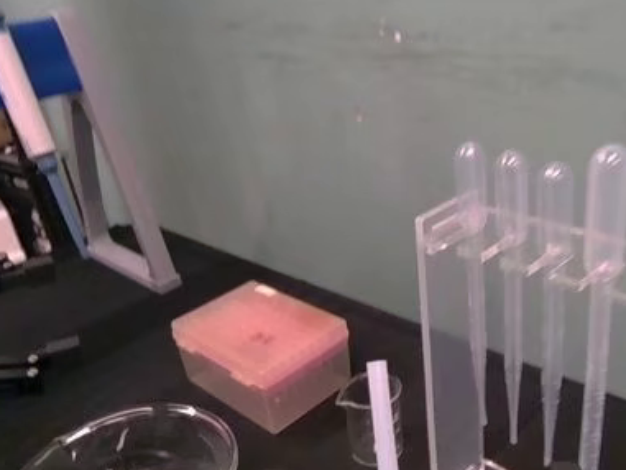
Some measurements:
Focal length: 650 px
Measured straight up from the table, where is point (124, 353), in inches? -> 0.0 in.
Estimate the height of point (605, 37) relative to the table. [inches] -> 7.7 in.
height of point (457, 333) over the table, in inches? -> 4.7 in.
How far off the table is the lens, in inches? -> 12.0 in.
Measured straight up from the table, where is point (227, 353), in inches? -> 2.0 in.
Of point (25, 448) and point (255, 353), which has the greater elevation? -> Point (255, 353).
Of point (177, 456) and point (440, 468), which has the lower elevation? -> Point (440, 468).
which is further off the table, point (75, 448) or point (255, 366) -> Point (75, 448).
